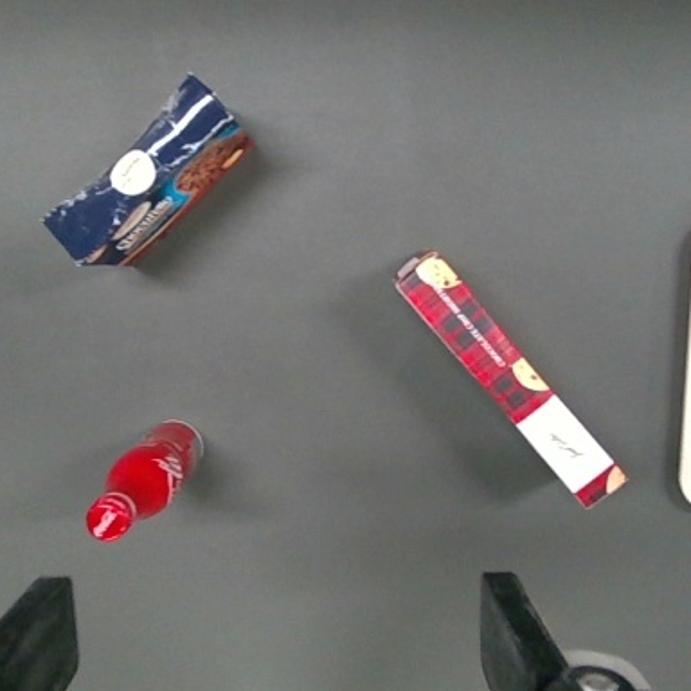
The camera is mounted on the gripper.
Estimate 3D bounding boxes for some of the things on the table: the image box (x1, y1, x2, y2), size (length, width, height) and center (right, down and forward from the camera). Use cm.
1. red bottle: [86, 421, 203, 542]; [4.5, 4.3, 17.9]; [-14.8, 9.6, 54.1] cm

